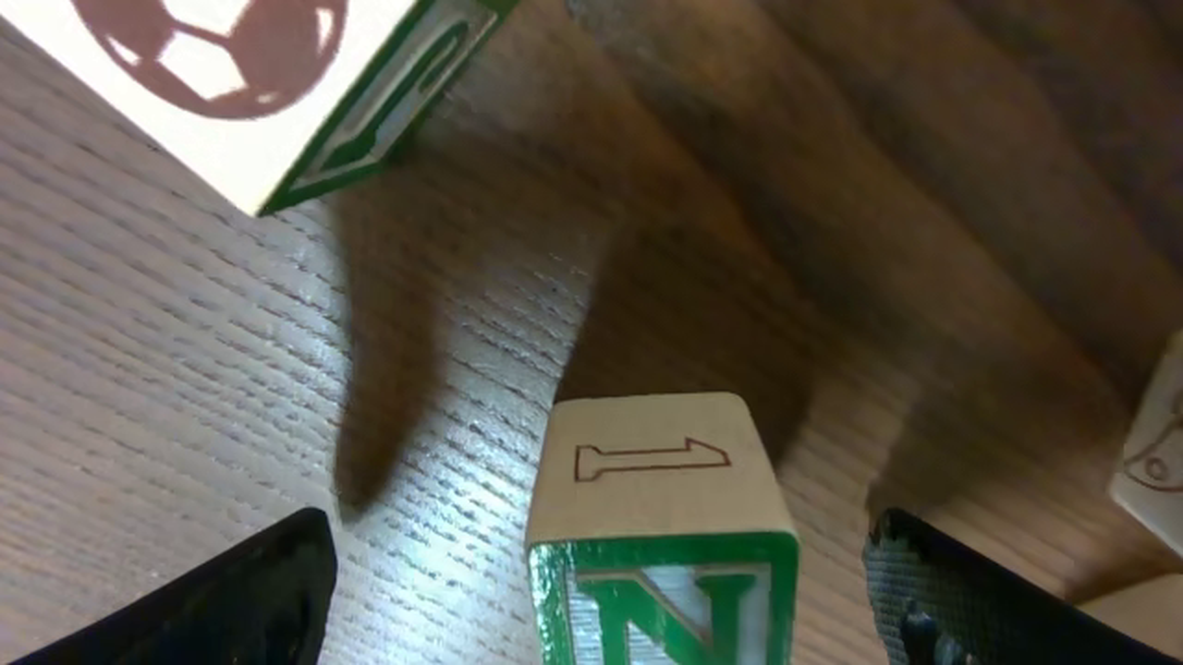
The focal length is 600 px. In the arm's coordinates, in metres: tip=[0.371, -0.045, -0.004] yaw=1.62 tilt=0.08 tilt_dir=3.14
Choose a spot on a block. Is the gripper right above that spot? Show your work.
Block: pixel (662, 551)
Spot straight below the gripper: (590, 521)
Error right in the picture ≈ 0.008 m
Error up in the picture ≈ 0.021 m, after correcting for the viewing angle (in raw pixels, the point is below the landing spot)
Picture right, in the arm's axes = (cos(yaw), sin(yaw)) = (cos(1.62), sin(1.62)) = (-0.049, 0.999)
Picture up, in the arm's axes = (-sin(yaw), cos(yaw)) = (-0.999, -0.049)
Move = error right × picture right + error up × picture up = 0.008 × (-0.049, 0.999) + 0.021 × (-0.999, -0.049) = (-0.021, 0.007) m
Goal = tip + move = (0.371, -0.045) + (-0.021, 0.007) = (0.350, -0.038) m
Length of the move = √((-0.021)² + 0.007²) = 0.022 m
Lined up (within 0.02 m)? 0.022 ≥ 0.02, so no
